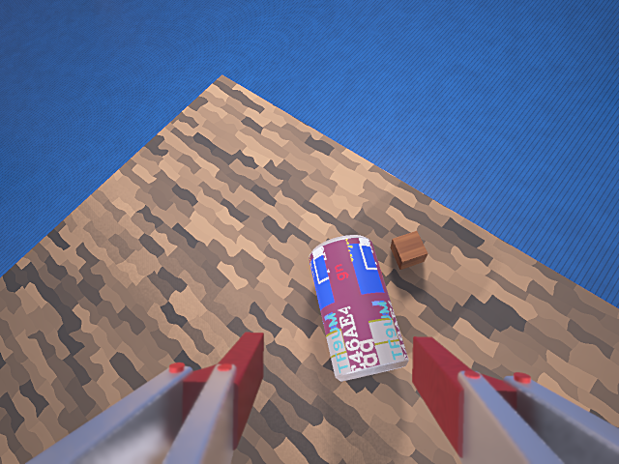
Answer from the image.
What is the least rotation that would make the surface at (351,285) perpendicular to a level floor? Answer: 89 degrees
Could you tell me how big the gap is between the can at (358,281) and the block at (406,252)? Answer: 2 centimetres
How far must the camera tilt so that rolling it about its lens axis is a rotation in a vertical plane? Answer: 65 degrees
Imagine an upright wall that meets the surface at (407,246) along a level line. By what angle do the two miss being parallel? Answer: 90 degrees
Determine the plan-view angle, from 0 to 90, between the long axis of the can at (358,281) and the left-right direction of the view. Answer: 78 degrees
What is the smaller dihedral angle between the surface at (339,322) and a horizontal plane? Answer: 32 degrees
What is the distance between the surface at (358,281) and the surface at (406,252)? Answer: 7 centimetres
